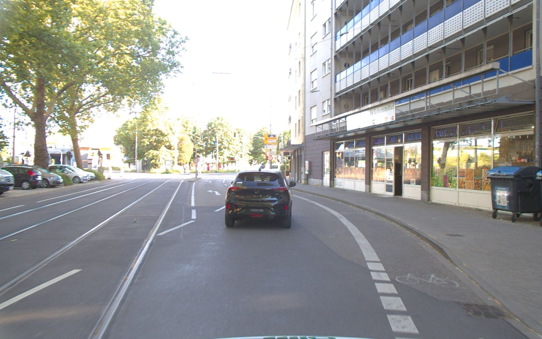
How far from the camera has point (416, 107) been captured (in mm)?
20033

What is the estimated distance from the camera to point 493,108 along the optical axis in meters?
14.4

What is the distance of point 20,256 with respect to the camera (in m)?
7.89

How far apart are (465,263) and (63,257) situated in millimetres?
6783

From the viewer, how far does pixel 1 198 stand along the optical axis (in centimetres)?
2304

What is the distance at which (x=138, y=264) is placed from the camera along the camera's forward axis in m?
7.31

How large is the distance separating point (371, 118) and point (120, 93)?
27.4 m

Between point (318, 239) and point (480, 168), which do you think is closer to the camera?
point (318, 239)

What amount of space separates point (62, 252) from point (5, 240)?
2.12 m

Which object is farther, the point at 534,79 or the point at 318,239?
the point at 534,79

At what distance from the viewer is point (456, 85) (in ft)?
56.3

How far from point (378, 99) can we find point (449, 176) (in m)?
7.69

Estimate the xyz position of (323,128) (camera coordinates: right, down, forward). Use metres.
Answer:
(3.58, -2.76, 34.17)

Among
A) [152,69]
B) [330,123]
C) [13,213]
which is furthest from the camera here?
[152,69]

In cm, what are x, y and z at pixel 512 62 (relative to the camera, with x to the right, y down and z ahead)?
(738, -308, 1417)

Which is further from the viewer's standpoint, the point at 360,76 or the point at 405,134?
the point at 360,76

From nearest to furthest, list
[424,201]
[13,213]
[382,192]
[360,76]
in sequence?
[13,213]
[424,201]
[382,192]
[360,76]

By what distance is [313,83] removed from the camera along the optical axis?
3762 cm

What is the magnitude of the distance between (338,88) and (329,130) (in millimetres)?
3048

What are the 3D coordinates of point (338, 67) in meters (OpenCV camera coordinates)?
(4.37, -6.53, 31.61)

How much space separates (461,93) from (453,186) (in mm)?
3391

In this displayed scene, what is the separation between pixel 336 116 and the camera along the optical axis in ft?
103

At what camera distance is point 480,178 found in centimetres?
1586
